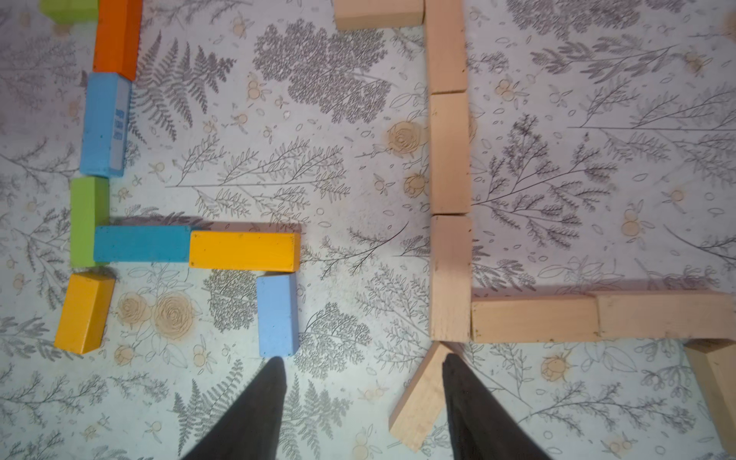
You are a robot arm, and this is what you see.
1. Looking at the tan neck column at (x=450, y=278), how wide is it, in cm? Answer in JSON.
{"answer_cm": 3.1}
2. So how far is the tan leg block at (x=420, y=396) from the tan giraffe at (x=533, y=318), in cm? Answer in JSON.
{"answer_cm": 10.1}
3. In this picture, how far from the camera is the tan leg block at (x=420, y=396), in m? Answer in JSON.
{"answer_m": 0.198}
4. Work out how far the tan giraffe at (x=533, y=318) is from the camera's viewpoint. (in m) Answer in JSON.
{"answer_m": 0.192}
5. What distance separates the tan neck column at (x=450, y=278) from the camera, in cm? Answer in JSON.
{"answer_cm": 19.8}
